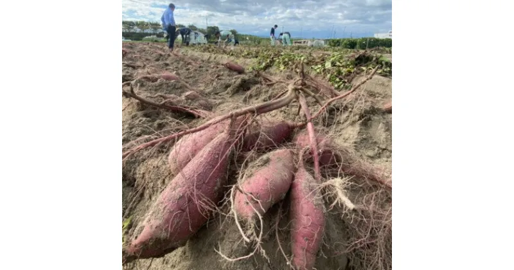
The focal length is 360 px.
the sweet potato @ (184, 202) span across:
2.6 in
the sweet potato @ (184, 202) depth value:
18.1 in
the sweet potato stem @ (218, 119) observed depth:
20.9 in
